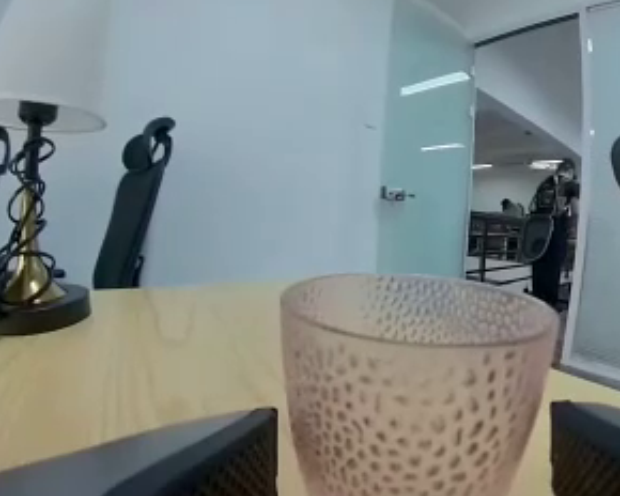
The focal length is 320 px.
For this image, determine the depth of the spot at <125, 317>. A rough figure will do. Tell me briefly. Estimated at 0.4 m.
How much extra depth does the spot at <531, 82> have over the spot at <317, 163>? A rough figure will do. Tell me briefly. It's 0.6 m farther away.
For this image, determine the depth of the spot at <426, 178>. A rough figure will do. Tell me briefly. It's about 2.0 m away.
